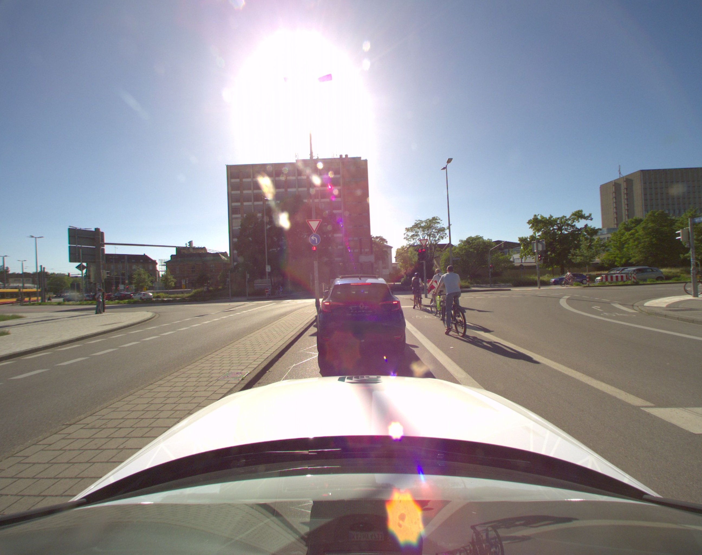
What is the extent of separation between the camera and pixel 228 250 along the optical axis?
260 ft

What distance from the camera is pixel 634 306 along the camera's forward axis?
424 inches

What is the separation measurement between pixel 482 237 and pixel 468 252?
485 cm

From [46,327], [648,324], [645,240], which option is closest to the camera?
[648,324]

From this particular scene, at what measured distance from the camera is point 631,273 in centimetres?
2548

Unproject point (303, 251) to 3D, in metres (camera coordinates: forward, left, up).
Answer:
(51.42, 10.20, 4.70)

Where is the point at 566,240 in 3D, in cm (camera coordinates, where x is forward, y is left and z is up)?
(4148, -3331, 554)

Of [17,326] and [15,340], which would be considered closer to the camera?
[15,340]

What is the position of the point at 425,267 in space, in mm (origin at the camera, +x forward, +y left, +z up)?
(38483, -10220, 1181)

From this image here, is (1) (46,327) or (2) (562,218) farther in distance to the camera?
(2) (562,218)

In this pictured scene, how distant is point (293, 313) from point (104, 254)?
1891 cm

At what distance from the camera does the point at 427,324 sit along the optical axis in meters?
8.31

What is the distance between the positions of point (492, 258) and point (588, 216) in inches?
641

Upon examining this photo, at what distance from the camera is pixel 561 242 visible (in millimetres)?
42340

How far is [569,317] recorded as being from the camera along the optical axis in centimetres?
906

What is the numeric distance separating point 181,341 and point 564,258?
51681mm

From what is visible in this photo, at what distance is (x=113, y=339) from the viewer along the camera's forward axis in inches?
317

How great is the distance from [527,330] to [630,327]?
2843 mm

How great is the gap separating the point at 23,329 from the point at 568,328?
2179cm

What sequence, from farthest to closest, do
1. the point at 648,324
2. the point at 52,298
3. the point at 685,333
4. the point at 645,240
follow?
the point at 52,298, the point at 645,240, the point at 648,324, the point at 685,333

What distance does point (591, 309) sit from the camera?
10.7m

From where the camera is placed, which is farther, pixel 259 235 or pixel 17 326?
pixel 259 235

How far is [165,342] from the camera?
23.2 feet
